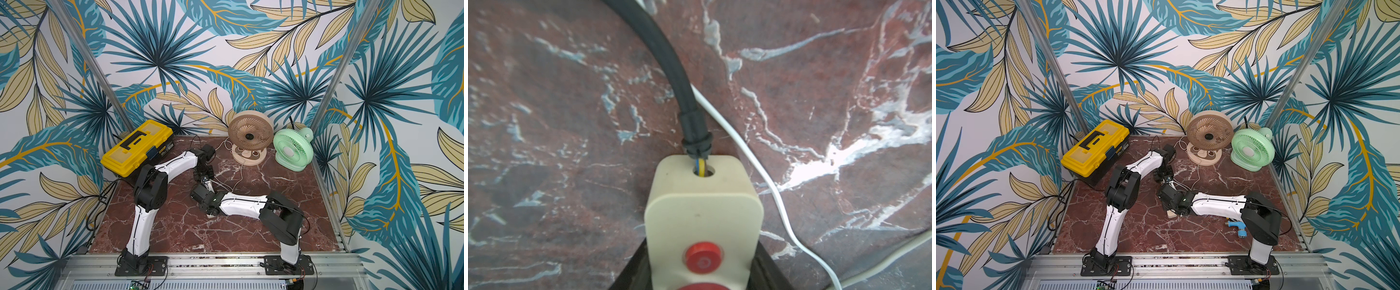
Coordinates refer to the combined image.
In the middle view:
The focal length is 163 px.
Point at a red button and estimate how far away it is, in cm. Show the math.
Position in the image: (702, 256)
Edge pixels: (684, 259), (722, 256)
Span in the image = √((722 − 684)² + (259 − 256)²) = 38 px
Actual span ≈ 1.5 cm
Depth = focal length × actual span / span in the image = 163 × 1.5 / 38 = 6.4 cm
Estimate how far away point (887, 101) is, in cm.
8.5
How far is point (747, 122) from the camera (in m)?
0.080
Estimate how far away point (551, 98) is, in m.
0.067
